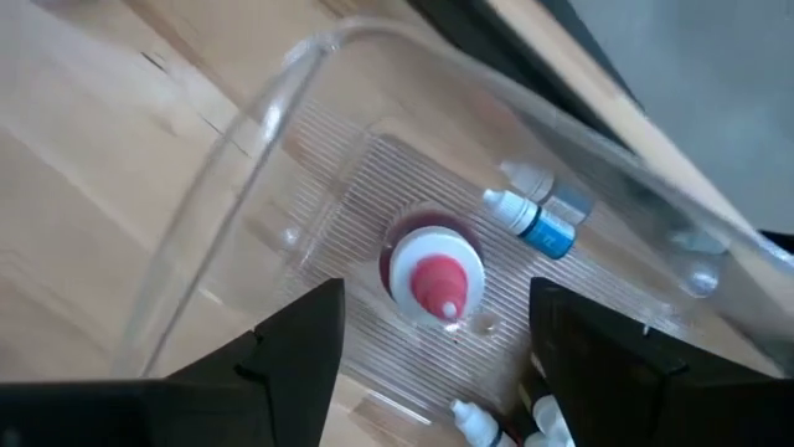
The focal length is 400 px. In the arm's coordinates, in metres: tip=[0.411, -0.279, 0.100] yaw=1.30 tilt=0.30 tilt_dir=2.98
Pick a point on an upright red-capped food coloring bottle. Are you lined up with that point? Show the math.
Upright red-capped food coloring bottle: pixel (433, 273)
Spot straight below the gripper: (438, 293)
Gap right in the picture: about -0.003 m
Gap up in the picture: about 0.006 m
Picture right, in the arm's axes = (cos(yaw), sin(yaw)) = (cos(1.30), sin(1.30)) = (0.267, 0.964)
Picture up, in the arm's axes = (-sin(yaw), cos(yaw)) = (-0.964, 0.267)
Move = gap right * picture right + gap up * picture up = -0.003 * (0.267, 0.964) + 0.006 * (-0.964, 0.267) = (-0.007, -0.001) m
Goal = tip + move = (0.411, -0.279) + (-0.007, -0.001) = (0.404, -0.280) m
Distance to move = sqrt((-0.007)^2 + (-0.001)^2) = 0.007 m
Lined up (within 0.02 m)? 0.007 < 0.02, so yes
